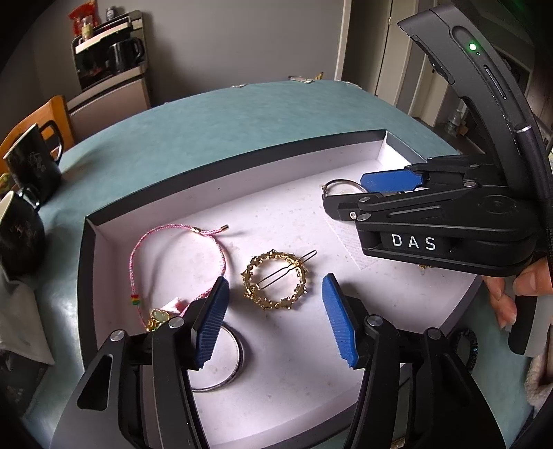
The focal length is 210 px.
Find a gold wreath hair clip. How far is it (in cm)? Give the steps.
Location: (254, 290)
Endpoints: (242, 278), (306, 280)
Span in the image = sqrt((306 - 242)^2 + (280 - 278)^2) = 64 px
True span: about 3.9 cm
Distance = focal length * true span / span in the image = 210 * 3.9 / 64 = 12.8 cm
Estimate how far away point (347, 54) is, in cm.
147.9
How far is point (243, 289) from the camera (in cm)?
12.9
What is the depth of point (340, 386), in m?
0.09
